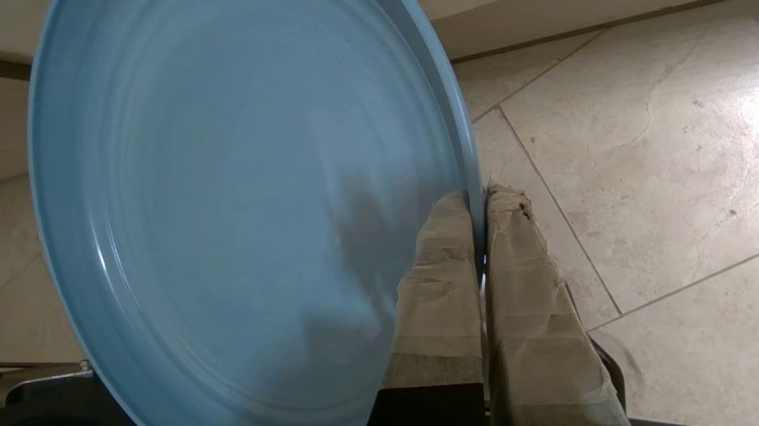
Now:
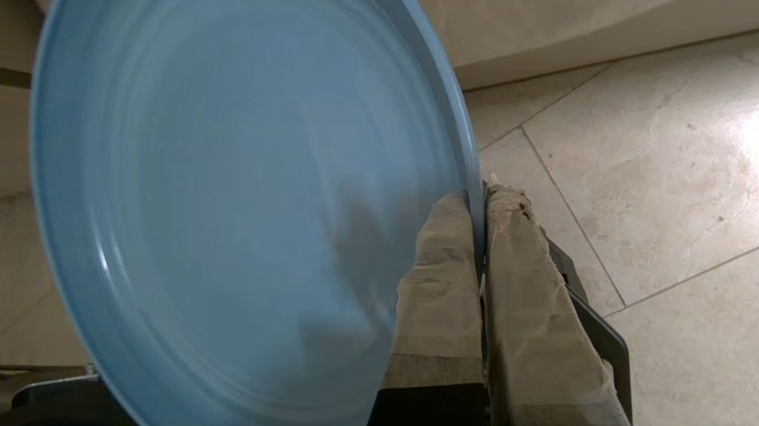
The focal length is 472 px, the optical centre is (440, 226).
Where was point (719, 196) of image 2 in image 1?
[730, 186]
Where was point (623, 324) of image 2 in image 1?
[618, 336]
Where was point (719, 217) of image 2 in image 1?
[731, 211]
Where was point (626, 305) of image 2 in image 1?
[621, 313]
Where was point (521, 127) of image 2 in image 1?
[498, 107]
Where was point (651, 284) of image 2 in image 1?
[651, 289]
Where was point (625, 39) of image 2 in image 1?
out of view
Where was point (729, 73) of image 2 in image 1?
[743, 39]
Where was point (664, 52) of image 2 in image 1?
[665, 15]
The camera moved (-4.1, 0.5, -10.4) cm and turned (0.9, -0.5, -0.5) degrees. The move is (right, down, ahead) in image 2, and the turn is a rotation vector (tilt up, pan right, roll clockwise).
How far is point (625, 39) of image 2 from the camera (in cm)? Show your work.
Match in image 1: out of view, so can't triangulate
Depth ≈ 54.7 cm
